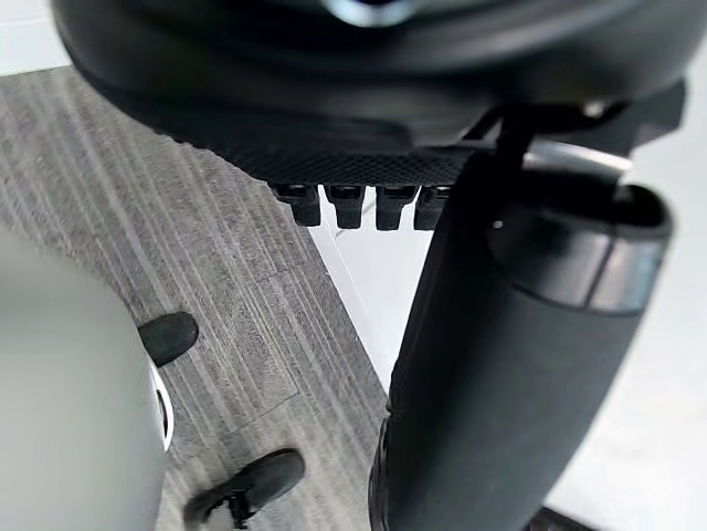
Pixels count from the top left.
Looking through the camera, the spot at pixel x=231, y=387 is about 56.9 cm away.
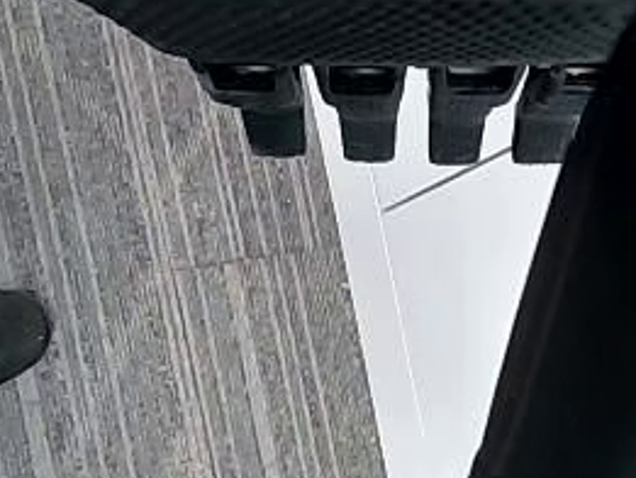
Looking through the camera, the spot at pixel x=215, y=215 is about 65.4 cm away.
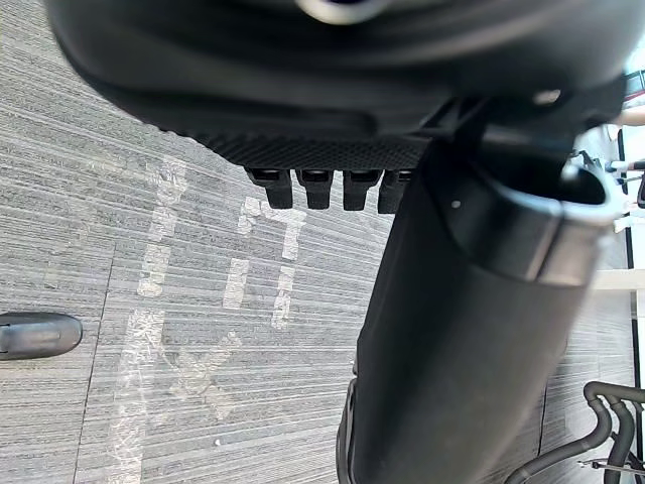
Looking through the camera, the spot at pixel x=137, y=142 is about 55.3 cm away.
